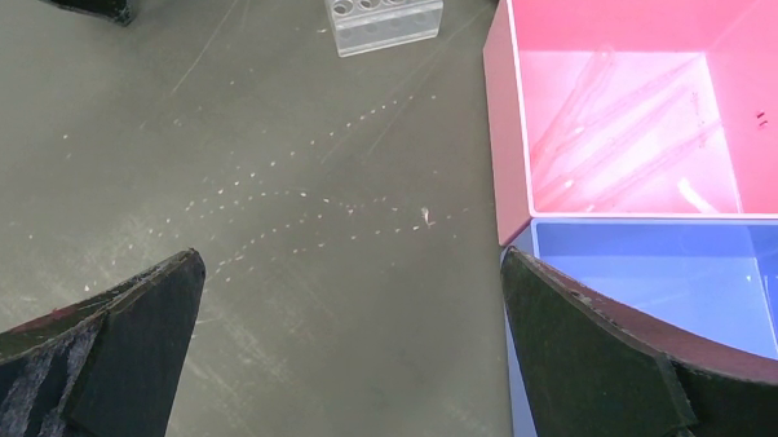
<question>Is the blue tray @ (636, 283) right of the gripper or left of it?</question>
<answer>Right.</answer>
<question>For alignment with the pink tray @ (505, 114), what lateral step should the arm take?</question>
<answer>88 millimeters to the right.</answer>
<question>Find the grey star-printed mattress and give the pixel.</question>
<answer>Not in this picture.</answer>
